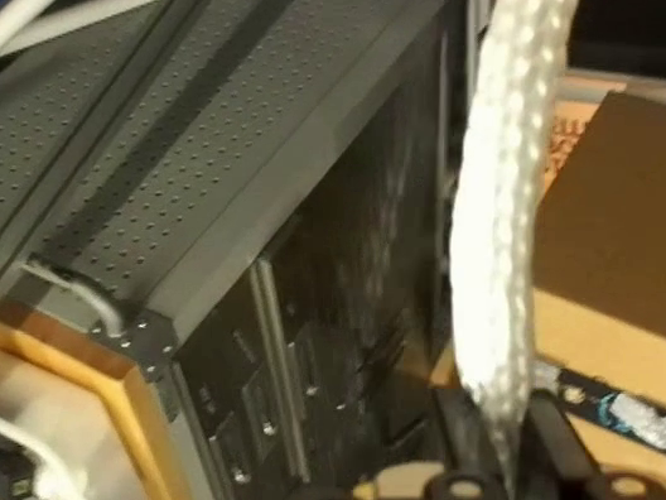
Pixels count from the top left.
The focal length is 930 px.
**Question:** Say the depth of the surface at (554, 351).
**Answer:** Estimated at 779mm.

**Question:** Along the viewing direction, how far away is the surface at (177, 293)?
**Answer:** I'd say 1042mm.

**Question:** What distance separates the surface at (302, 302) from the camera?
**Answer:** I'd estimate 1293mm.

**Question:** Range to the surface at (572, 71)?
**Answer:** The camera is 970mm from the surface at (572, 71).

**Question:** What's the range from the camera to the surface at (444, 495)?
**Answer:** The surface at (444, 495) sits about 120mm away.

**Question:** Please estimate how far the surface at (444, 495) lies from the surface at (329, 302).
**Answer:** Roughly 1275mm in a straight line.

